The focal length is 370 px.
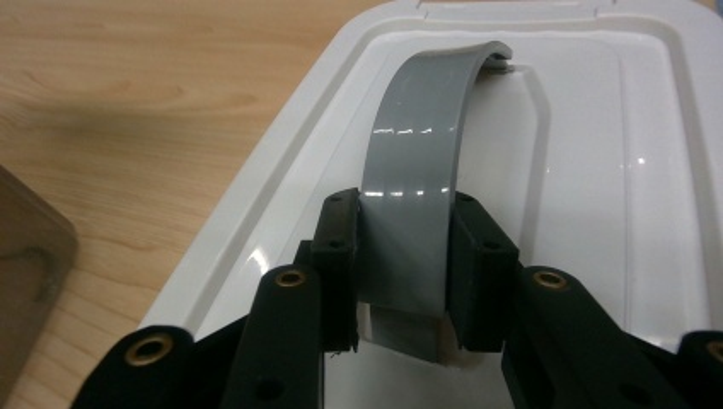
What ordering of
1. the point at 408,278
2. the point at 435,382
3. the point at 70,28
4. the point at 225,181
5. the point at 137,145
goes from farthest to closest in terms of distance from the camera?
the point at 70,28, the point at 137,145, the point at 225,181, the point at 435,382, the point at 408,278

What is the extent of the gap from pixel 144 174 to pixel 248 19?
0.445 ft

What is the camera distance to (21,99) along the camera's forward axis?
23.8cm

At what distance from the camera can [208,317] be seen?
11.5 centimetres

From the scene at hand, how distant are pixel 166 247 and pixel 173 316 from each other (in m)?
0.054

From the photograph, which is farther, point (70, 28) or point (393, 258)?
point (70, 28)

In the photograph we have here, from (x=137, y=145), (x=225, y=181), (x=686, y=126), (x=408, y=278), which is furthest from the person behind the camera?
(x=137, y=145)

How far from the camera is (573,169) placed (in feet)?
0.456

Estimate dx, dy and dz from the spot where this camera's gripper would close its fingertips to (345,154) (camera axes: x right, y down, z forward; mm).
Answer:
(-16, -29, 57)

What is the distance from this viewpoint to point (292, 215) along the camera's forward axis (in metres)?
0.149

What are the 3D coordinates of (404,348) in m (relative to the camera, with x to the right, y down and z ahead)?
(0.012, 0.040, 0.102)

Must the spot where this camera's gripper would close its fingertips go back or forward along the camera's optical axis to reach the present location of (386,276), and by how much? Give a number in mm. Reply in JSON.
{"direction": "back", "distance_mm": 19}

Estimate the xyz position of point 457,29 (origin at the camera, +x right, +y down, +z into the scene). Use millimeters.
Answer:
(55, -98, 208)

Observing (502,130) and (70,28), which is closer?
(502,130)

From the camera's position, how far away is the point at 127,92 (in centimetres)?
22.5

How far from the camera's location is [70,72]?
248mm

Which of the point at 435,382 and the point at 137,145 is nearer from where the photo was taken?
the point at 435,382

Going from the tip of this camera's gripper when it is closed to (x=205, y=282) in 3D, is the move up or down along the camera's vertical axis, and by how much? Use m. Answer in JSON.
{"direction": "down", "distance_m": 0.019}

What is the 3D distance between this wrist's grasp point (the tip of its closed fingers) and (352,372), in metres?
0.048

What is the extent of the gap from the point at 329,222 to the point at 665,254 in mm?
92

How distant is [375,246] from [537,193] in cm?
7.5

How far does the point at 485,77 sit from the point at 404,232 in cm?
12.9

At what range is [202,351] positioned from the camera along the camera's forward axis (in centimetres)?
6.3

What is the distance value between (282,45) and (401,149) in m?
0.170

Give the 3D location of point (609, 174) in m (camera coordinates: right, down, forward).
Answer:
(0.089, -0.011, 0.132)

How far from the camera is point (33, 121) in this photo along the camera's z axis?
22.2cm

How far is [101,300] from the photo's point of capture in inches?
5.78
